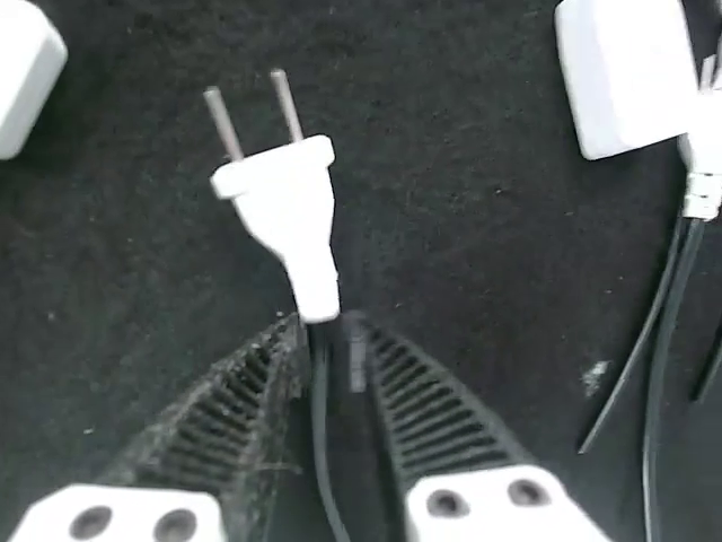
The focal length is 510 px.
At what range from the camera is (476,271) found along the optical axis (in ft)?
0.500

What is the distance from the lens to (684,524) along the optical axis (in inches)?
7.63

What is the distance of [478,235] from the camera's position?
5.97 inches

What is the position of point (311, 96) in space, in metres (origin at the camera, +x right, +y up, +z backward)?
(-0.011, 0.043, -0.131)

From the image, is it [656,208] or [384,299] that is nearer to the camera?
[384,299]

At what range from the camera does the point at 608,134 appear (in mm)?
149

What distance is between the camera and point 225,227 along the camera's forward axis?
12.7 centimetres

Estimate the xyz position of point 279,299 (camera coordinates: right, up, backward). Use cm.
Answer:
(-2.0, -0.9, -13.3)

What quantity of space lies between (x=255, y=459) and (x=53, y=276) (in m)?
0.065

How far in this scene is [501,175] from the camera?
153 mm

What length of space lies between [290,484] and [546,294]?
0.095 m

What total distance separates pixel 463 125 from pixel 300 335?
0.077 meters

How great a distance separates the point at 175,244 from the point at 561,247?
0.115 metres

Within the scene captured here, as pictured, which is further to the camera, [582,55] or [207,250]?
[582,55]

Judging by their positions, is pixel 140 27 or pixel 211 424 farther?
pixel 140 27

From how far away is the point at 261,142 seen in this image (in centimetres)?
12.8

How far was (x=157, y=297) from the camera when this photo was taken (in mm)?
123

